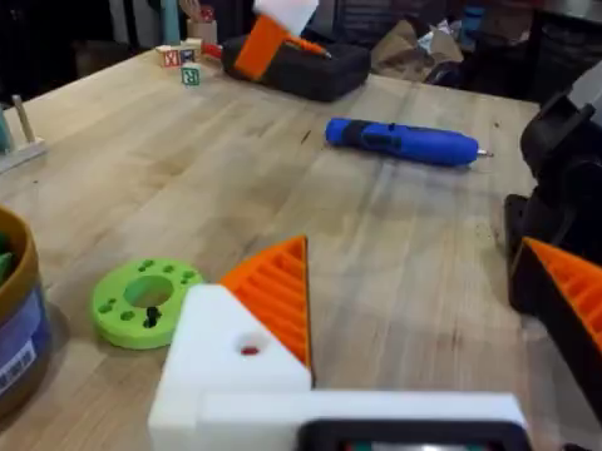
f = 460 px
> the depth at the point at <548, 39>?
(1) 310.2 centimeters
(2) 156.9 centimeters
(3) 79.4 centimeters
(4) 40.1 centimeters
2
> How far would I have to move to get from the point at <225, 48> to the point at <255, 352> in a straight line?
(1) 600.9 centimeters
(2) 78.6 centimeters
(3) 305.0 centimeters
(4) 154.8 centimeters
2
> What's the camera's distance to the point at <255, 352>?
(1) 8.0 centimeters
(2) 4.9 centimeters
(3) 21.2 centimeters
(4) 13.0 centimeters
4
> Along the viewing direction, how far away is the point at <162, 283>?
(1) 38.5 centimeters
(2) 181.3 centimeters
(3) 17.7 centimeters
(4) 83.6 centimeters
1
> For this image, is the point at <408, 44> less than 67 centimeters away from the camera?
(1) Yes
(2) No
2
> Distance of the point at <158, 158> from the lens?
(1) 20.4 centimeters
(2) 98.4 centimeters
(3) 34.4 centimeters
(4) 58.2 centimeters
4
